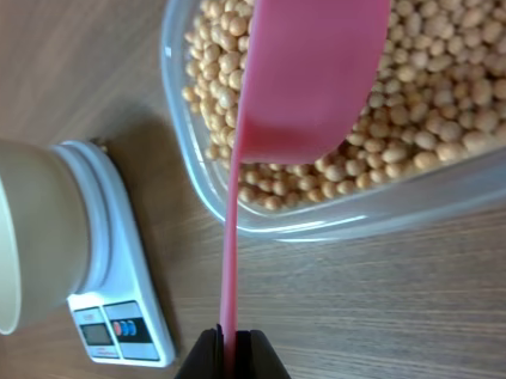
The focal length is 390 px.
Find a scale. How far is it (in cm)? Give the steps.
Location: (116, 313)
Opposite edges: (65, 142), (133, 365)
Span in pixels = sqrt((133 - 65)^2 + (365 - 142)^2) = 233 px
Real span ≈ 21.0 cm
Depth = focal length * real span / span in pixels = 390 * 21.0 / 233 = 35.2 cm
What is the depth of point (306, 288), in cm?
22.4
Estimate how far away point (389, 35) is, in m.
0.134
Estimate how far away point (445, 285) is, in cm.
17.1
